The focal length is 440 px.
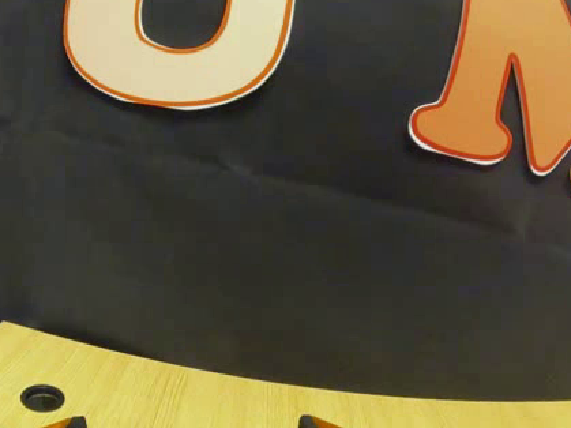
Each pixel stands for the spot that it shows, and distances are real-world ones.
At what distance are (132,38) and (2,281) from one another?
1.344 feet

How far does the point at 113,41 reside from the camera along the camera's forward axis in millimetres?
431

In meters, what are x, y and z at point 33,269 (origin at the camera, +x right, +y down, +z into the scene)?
(-0.332, 0.081, 0.505)

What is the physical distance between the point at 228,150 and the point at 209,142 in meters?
0.023

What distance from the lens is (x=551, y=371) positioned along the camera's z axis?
1.782 ft

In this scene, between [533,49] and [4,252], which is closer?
[533,49]

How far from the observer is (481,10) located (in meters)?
0.394

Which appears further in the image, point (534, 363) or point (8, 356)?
point (534, 363)

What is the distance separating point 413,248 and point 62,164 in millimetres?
430

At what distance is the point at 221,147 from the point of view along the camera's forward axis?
0.462 meters

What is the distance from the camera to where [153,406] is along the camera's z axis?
0.457 metres

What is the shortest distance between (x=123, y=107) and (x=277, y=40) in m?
0.191

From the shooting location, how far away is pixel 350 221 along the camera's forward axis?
48.2 cm

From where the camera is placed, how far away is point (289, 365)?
55.0 centimetres

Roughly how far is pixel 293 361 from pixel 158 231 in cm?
26.3

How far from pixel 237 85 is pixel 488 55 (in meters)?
0.277

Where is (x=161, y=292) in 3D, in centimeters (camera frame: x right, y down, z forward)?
(-15.3, 11.1, 51.8)

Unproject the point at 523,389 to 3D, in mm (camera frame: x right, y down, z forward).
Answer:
(386, 289, 553)

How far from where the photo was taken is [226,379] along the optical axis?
1.794 feet

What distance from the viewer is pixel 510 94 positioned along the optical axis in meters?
0.421

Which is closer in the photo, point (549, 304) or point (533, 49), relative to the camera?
point (533, 49)
